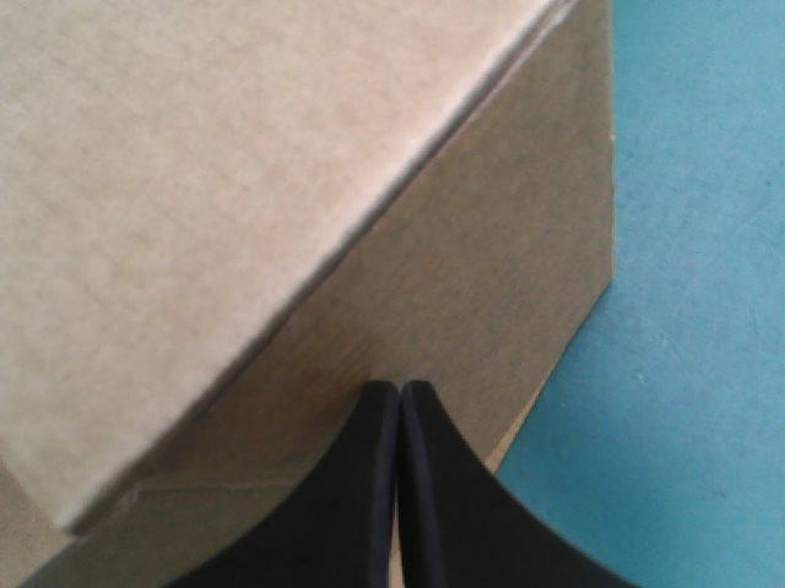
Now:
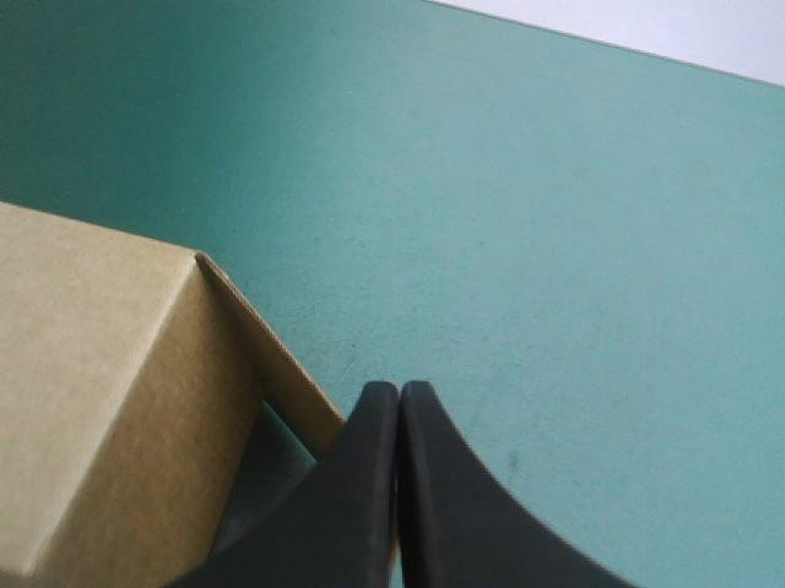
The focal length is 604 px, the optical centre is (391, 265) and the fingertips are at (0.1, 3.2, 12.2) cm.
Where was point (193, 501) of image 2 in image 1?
[499, 348]
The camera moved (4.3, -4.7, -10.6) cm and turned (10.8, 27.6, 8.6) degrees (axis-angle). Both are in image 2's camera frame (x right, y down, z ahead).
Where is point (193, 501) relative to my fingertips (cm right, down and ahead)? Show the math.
In image 1: (499, 348)
Lens distortion: small, but there's too little parallax to triangulate reliably
Depth ≈ 28.5 cm
Right of the camera ≈ -9.2 cm
Down from the camera ≈ 11.0 cm
From the fingertips = (right, down, depth) - fingertips = (-9.2, 11.0, 28.5) - (0.1, 3.2, 12.2) = (-9.3, 7.8, 16.3) cm
Is that point where the fingertips would close? no
